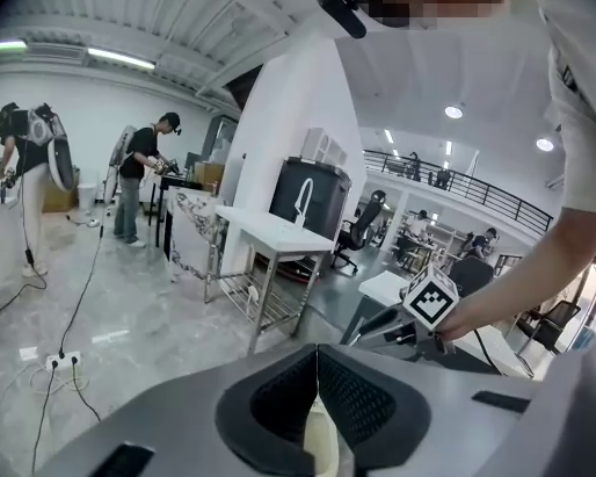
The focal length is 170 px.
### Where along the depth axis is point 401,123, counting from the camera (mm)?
5176 mm, roughly.

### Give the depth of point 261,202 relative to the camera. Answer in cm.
144.1 cm from the camera.

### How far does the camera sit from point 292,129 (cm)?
About 137.7 cm.

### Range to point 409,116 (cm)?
474.4 cm or so.

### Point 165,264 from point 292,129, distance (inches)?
About 70.3 in apart.

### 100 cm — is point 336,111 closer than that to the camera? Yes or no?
no

